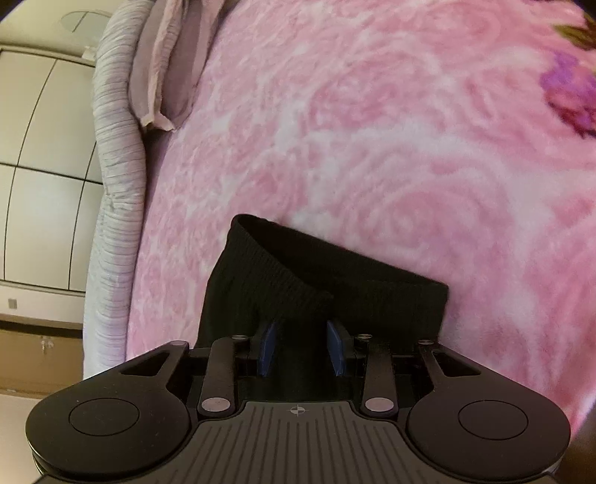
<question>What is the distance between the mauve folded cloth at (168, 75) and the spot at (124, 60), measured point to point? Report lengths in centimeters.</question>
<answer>14.8 cm</answer>
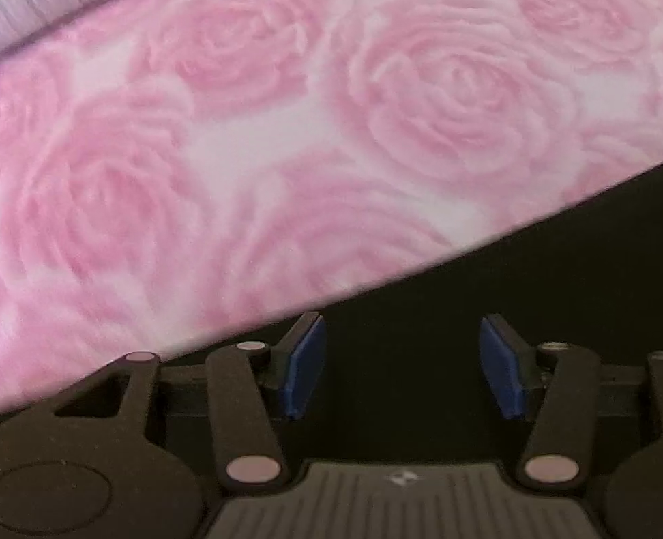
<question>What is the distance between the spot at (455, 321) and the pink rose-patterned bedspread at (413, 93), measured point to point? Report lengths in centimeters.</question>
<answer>12.2 cm</answer>
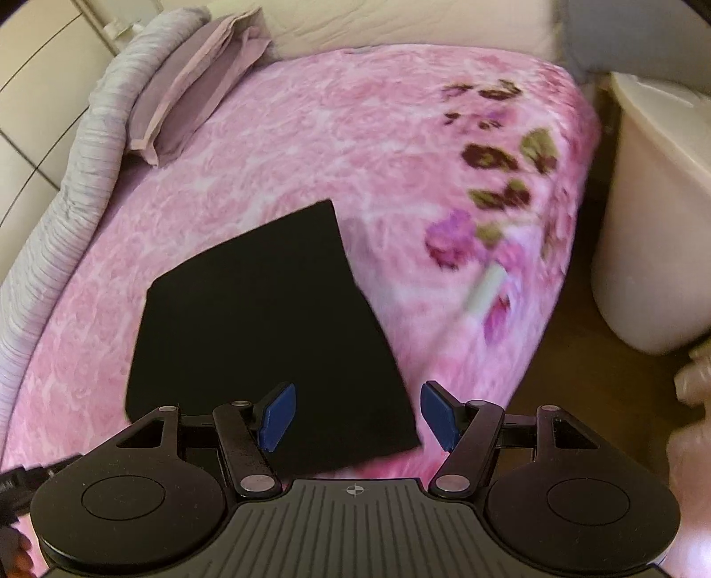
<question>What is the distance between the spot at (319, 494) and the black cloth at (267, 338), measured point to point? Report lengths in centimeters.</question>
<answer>20.2 cm</answer>
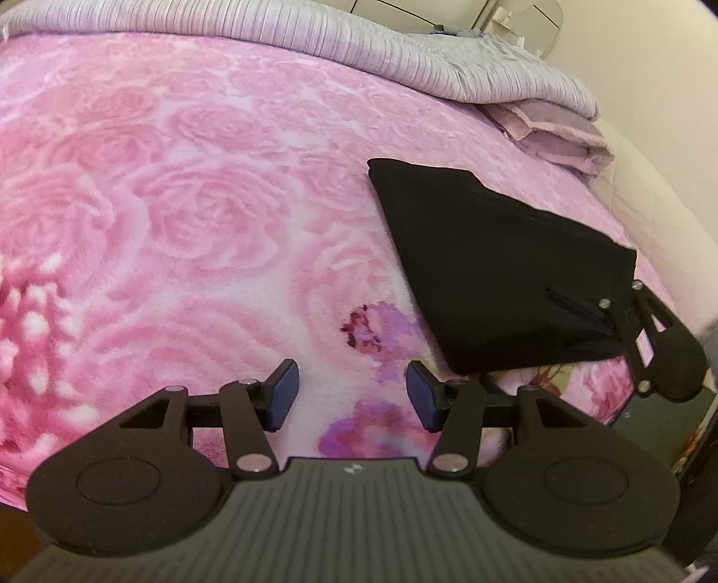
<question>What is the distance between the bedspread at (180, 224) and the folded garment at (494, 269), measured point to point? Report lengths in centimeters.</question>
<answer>23.8 cm</answer>
